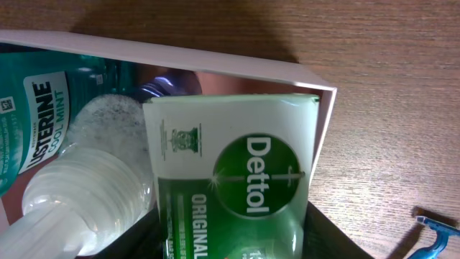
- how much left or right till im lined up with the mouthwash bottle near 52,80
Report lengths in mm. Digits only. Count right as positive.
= -94
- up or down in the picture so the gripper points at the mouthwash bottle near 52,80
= up
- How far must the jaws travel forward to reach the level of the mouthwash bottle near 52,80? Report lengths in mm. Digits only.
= 50
